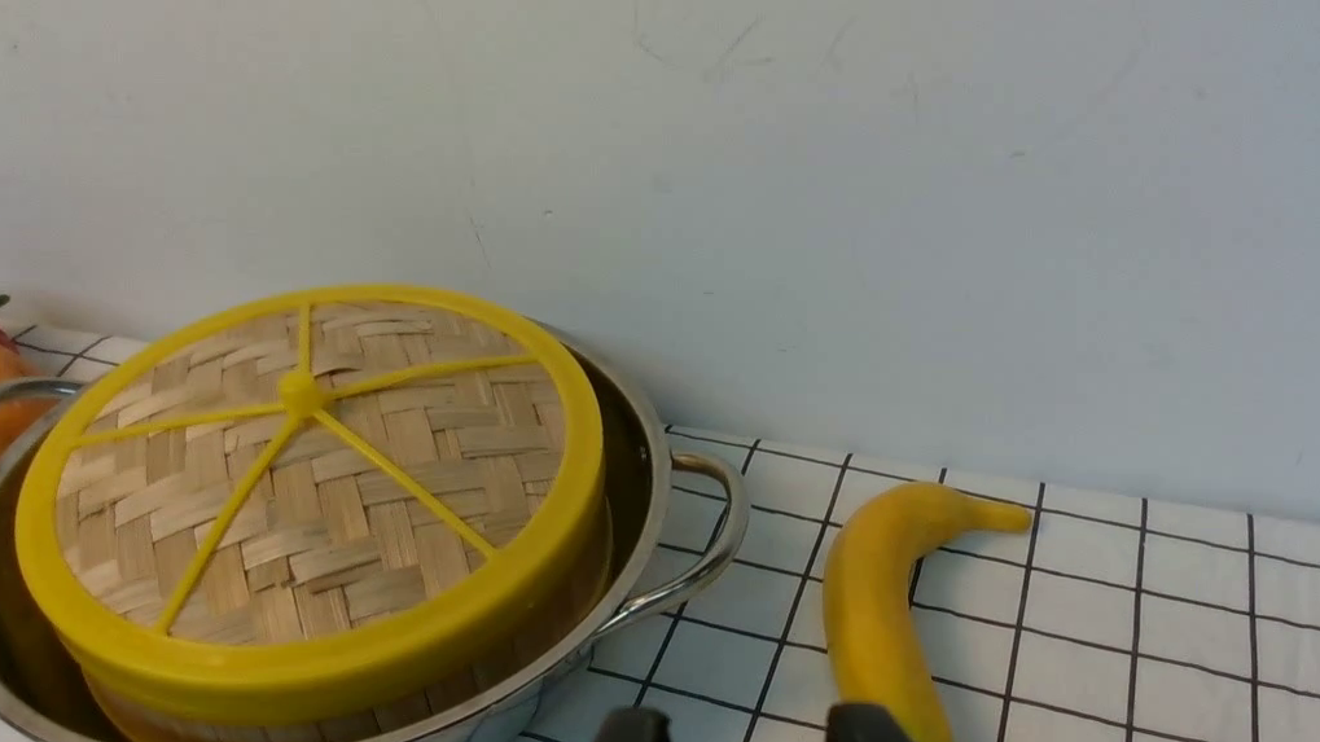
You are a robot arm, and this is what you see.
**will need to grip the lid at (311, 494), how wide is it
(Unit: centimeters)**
I'd put it at 21.2 centimeters.

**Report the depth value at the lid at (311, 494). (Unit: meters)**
The camera is 0.428 meters from the lid at (311, 494).

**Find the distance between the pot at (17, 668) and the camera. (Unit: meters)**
It's 0.420 meters away.

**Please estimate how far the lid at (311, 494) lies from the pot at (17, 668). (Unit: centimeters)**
They're about 11.9 centimeters apart.

